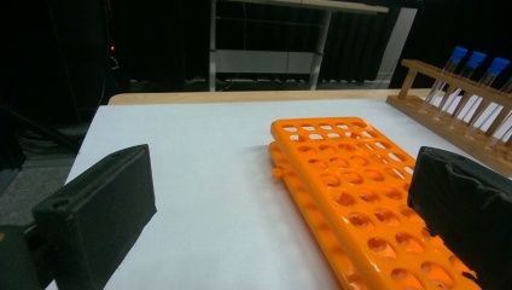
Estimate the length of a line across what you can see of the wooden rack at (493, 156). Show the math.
Physical size ≈ 8.9 cm
Edge pixels: (445, 138), (478, 84)
Apparent size = √((478 - 445)² + (138 - 84)²) = 63 px
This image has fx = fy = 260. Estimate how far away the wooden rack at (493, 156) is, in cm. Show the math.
Distance from the camera = focal length · physical size / apparent size = 260 · 8.9 / 63 = 36.7 cm
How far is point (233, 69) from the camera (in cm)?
179.3
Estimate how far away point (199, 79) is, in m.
2.17
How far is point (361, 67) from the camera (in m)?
2.56
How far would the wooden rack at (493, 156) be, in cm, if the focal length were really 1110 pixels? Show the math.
Distance from the camera = focal length · physical size / apparent size = 1110 · 8.9 / 63 = 156.8 cm
